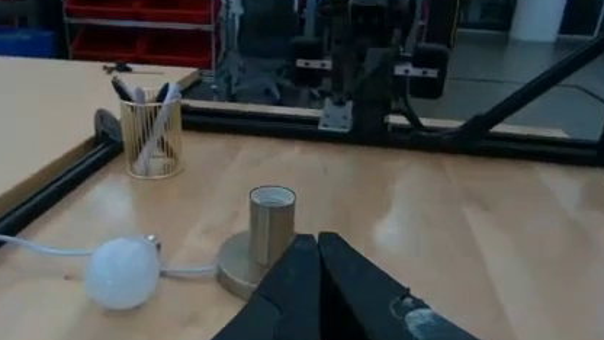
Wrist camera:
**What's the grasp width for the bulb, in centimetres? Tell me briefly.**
It's about 5.8 cm across.

